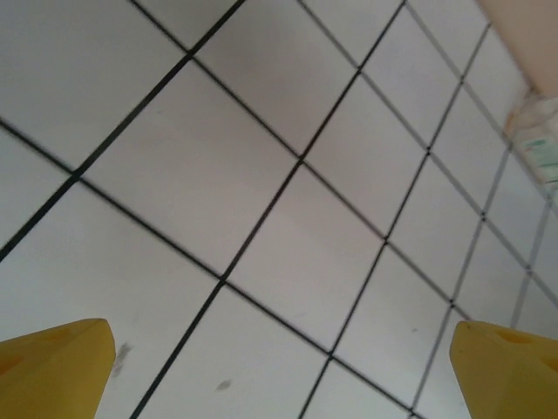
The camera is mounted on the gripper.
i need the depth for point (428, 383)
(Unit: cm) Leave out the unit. 29.0
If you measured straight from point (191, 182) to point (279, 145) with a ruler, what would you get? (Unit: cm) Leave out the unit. 6.8
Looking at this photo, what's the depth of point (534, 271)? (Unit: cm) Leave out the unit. 38.7
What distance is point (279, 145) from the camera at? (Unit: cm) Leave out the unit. 23.9
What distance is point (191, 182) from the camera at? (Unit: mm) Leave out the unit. 207
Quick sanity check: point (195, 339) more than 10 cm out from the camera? yes
